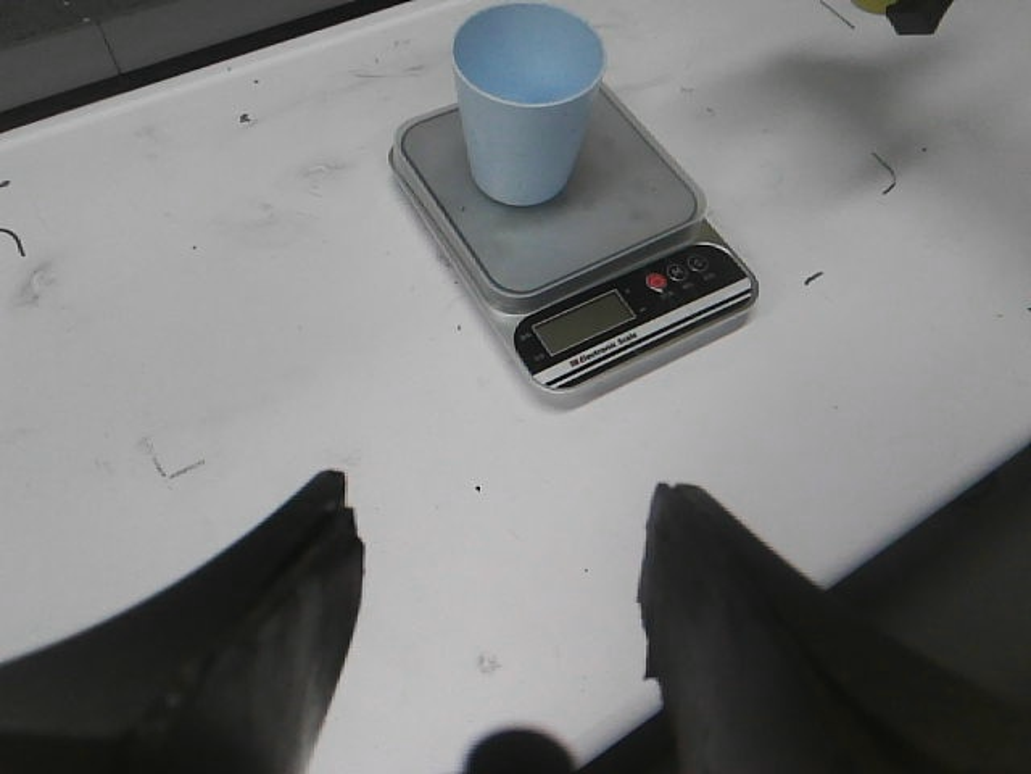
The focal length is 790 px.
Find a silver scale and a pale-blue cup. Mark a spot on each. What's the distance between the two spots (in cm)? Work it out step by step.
Silver scale: at (603, 281), depth ~ 43.8 cm
Pale-blue cup: at (527, 57), depth ~ 42.4 cm
Offset across the image ~ 12.6 cm
Depth offset = 43.8 - 42.4 = 1.4 cm
Distance = sqrt(offset across the image**2 + depth offset**2) = sqrt(12.6**2 + 1.4**2) = 12.7 cm
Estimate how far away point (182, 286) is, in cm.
45.1
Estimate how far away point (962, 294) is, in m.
0.474
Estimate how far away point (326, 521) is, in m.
0.103
